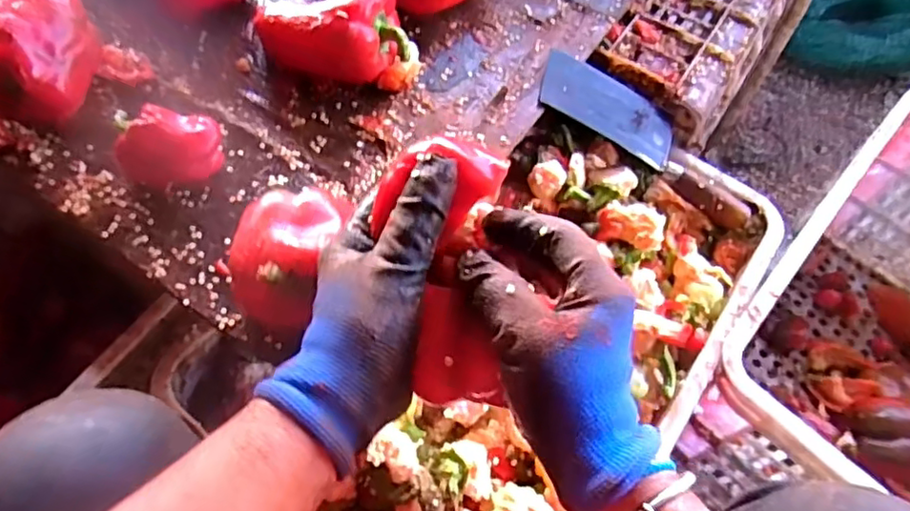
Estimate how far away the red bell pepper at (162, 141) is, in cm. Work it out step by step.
Edges: (113, 145), (223, 145)
Actual span: about 8.7 cm
Span in pixels = 223 - 113 = 110 px
Focal length: about 620 px
Distance = focal length * actual span / span in pixels = 620 * 8.7 / 110 = 49.0 cm
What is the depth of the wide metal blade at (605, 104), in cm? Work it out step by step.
Edges: (544, 72), (672, 146)
Actual span: about 15.0 cm
Span in pixels = sqrt((672 - 544)^2 + (146 - 72)^2) = 148 px
Distance = focal length * actual span / span in pixels = 620 * 15.0 / 148 = 62.8 cm
